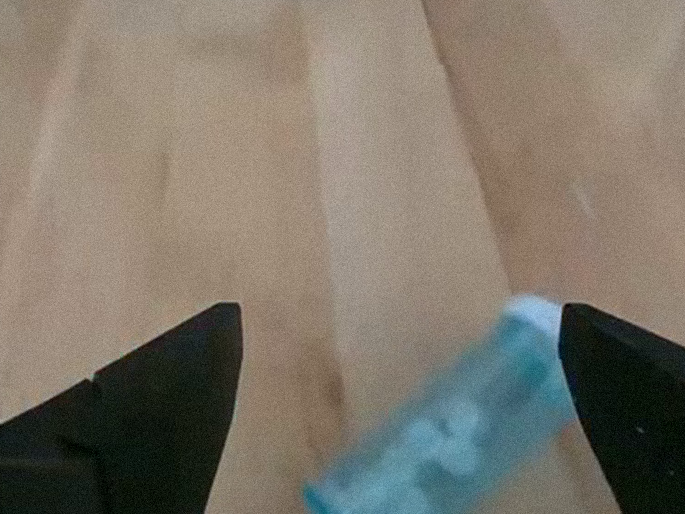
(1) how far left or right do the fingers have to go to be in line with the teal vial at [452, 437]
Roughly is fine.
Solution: 1cm to the right
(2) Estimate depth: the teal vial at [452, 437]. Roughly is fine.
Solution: 13cm
